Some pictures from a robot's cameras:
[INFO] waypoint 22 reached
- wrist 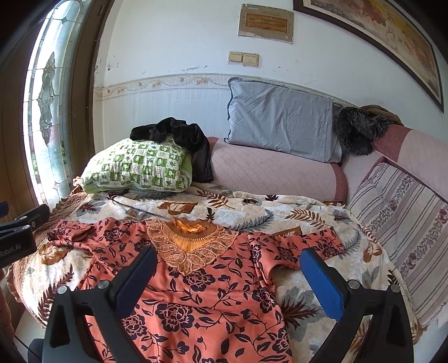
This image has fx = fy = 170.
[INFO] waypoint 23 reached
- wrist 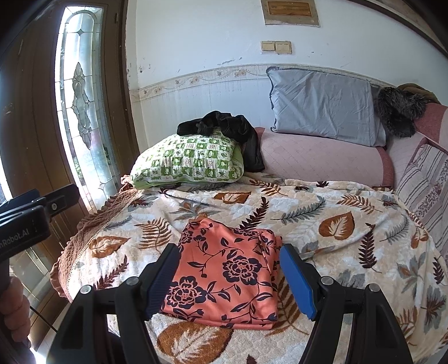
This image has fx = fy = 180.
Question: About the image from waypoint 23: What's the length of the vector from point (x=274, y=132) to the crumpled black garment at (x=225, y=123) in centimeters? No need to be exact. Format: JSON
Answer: {"estimate_cm": 26}

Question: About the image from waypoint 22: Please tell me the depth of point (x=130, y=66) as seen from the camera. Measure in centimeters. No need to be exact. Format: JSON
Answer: {"estimate_cm": 77}

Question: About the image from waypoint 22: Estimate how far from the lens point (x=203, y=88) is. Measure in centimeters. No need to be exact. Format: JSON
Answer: {"estimate_cm": 84}

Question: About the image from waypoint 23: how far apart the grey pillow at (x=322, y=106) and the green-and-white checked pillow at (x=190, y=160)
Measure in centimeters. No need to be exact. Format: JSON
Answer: {"estimate_cm": 68}

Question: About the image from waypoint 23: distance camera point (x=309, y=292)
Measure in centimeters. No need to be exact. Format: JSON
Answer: {"estimate_cm": 7}

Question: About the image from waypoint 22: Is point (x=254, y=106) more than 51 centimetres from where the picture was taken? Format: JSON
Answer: {"estimate": true}

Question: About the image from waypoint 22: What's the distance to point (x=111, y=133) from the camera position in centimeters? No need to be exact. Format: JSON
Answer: {"estimate_cm": 101}

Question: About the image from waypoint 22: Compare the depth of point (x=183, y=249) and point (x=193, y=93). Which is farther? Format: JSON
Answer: {"estimate": "point (x=193, y=93)"}

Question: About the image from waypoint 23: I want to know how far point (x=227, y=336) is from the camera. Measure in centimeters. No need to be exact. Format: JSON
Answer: {"estimate_cm": 23}

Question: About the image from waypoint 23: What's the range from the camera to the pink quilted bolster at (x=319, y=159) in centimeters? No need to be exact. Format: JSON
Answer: {"estimate_cm": 69}

